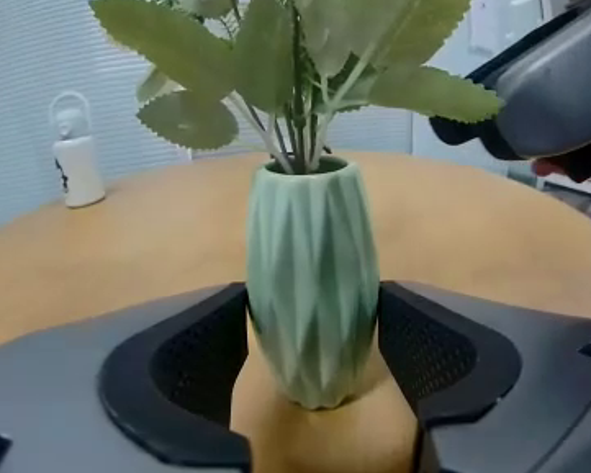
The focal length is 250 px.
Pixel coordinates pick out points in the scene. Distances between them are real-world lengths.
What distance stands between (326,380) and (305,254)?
0.179ft

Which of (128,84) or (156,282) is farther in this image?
(128,84)

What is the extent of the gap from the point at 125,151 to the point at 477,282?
98.9cm

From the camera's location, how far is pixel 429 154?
3.913 ft

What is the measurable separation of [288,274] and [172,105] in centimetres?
6.9

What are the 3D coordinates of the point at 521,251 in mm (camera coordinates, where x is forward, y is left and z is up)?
(210, -234, -31)

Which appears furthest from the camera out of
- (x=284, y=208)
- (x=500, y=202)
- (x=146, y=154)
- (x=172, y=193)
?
(x=146, y=154)

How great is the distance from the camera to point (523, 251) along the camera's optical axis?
210 mm

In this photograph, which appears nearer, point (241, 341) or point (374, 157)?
point (241, 341)

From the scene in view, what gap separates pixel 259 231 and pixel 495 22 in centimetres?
205.9

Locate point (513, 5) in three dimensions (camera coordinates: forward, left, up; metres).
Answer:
(0.891, -1.646, 1.559)

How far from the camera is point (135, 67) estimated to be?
61.6 centimetres

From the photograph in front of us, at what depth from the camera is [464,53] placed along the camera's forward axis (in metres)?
0.968

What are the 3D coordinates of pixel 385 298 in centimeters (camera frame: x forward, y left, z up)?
(9.3, -3.3, -2.5)

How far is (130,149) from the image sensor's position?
0.744 metres

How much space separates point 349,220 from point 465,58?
5.428ft

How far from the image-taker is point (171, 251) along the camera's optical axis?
0.275 meters

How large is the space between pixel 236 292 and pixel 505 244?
28.0 cm

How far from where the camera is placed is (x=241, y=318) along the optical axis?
9.7 cm

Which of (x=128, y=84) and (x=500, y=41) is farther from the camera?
(x=500, y=41)

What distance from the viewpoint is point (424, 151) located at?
1.172m

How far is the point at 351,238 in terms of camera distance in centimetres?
7.4

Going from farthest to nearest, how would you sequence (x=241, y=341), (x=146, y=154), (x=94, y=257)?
(x=146, y=154) → (x=94, y=257) → (x=241, y=341)
